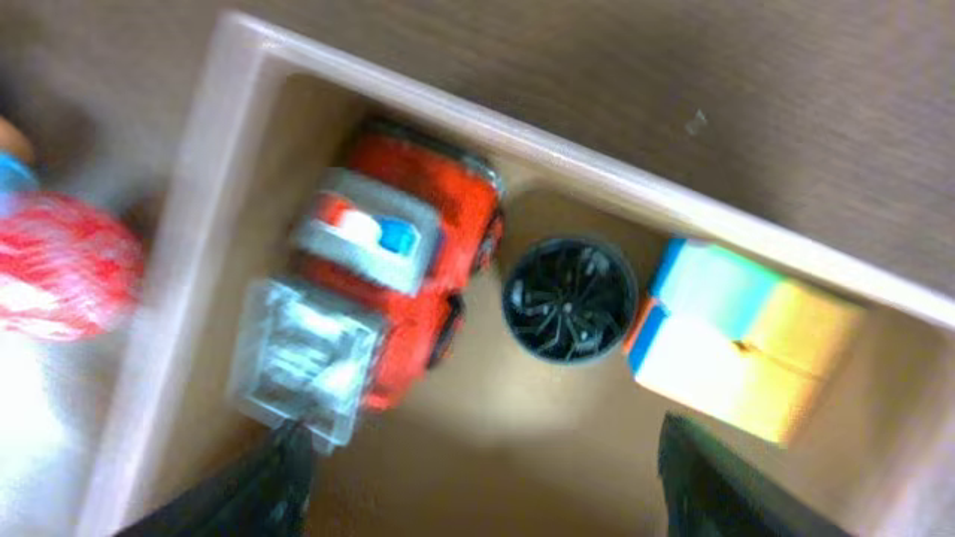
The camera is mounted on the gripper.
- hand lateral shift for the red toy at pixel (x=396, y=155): left 28 millimeters
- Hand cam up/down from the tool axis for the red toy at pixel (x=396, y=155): up
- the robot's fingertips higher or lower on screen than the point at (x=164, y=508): higher
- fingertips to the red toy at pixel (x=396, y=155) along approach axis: 100 millimeters
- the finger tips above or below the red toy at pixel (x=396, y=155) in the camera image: below
